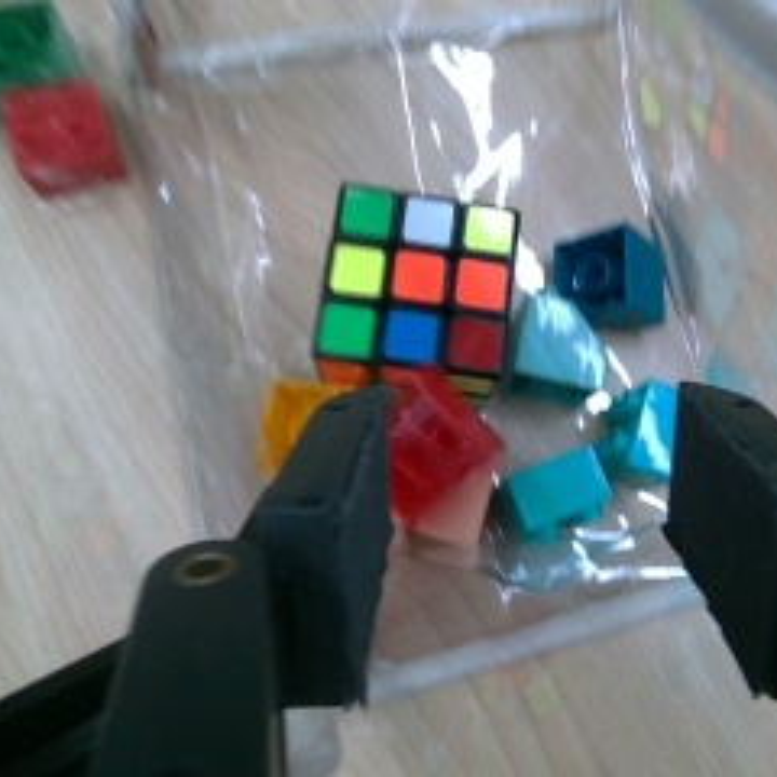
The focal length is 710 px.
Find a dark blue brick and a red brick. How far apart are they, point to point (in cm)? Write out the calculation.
Dark blue brick: pixel (610, 276), depth ≈ 25.9 cm
Red brick: pixel (441, 461), depth ≈ 20.7 cm
Difference in the image plane ≈ 8.6 cm
Depth difference = 25.9 - 20.7 = 5.2 cm
Total distance = sqrt(difference in the image plane^2 + depth difference^2) = sqrt(8.6^2 + 5.2^2) = 10.0 cm
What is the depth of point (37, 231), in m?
0.25
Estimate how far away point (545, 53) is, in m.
0.30
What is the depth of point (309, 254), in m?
0.27
